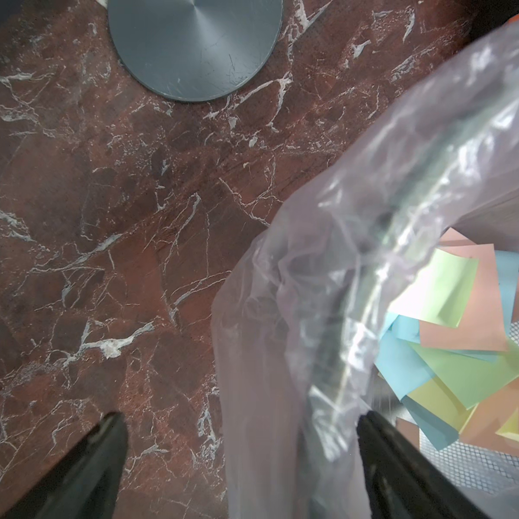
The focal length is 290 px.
What's the horizontal offset of the blue sticky note at pixel (405, 370) from the tool tip in this view? Measure in m. Format: JSON Use signs: + is right. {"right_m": 0.133}
How far ahead of your fingertips is the blue sticky note at pixel (405, 370), counting only the way the gripper faces? Measure in m. Format: JSON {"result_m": 0.110}
Which way should the end effector shift to line up with the pink sticky note at pixel (480, 332), left or right? Format: JSON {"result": "right"}
